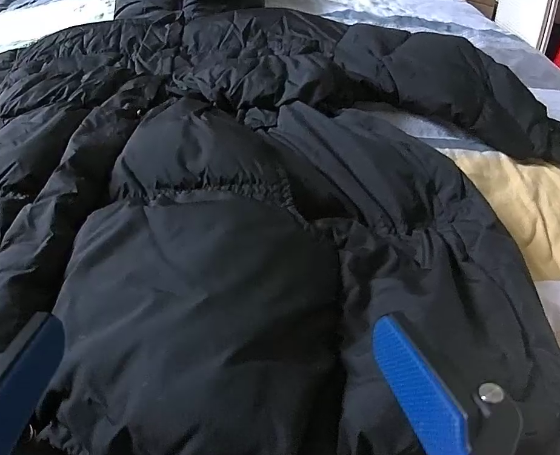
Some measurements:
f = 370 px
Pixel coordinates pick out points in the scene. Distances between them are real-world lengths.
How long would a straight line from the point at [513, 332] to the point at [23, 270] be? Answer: 0.271 m
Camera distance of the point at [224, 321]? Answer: 0.148 m
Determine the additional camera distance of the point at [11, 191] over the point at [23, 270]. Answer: 0.064 m
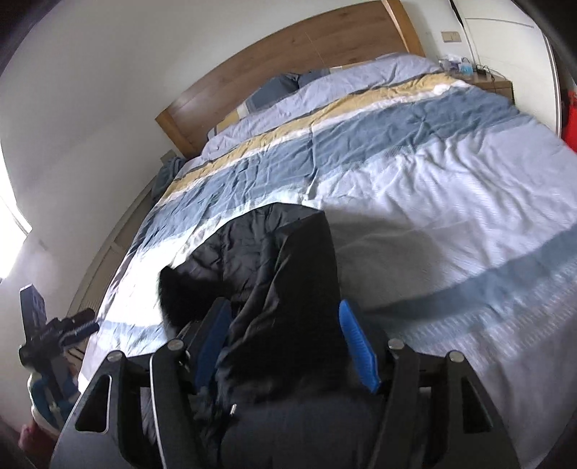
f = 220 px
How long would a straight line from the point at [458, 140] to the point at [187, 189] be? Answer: 1.059 m
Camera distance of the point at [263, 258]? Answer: 0.214 m
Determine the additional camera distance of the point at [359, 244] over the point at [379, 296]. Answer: 0.063 m
